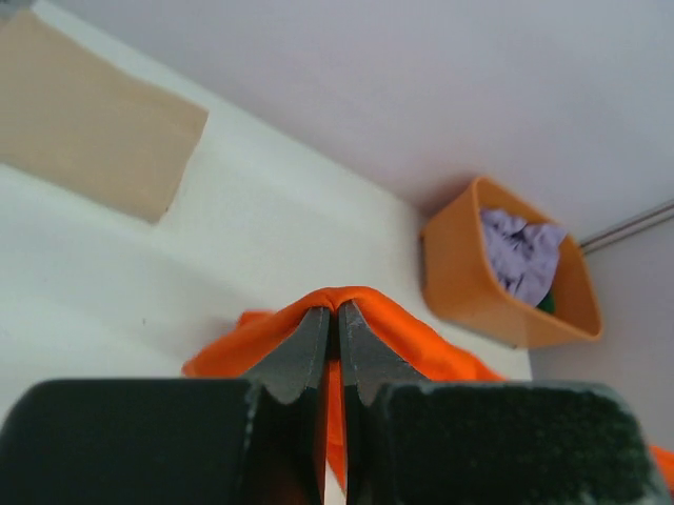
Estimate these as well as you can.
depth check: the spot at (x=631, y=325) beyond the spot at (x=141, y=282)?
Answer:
yes
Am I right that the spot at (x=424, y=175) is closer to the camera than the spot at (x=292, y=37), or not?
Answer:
no
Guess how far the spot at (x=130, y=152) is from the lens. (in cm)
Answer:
55.6 cm
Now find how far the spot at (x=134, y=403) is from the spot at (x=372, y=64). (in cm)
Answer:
70.1 cm
